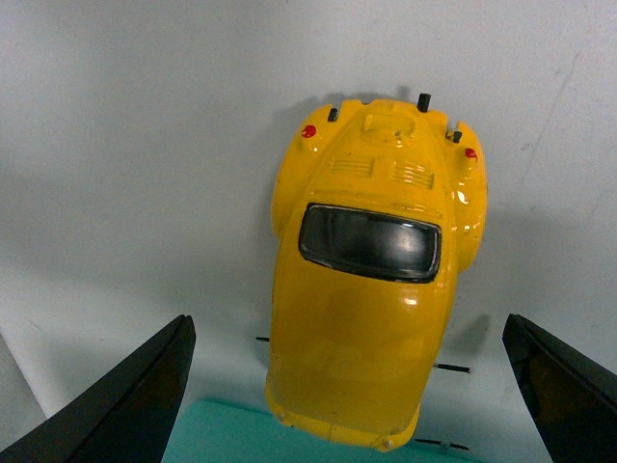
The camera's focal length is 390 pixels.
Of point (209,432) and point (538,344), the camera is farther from point (209,432).
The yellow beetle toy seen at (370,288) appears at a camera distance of 7.5 centimetres.
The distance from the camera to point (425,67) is 8.7 centimetres.
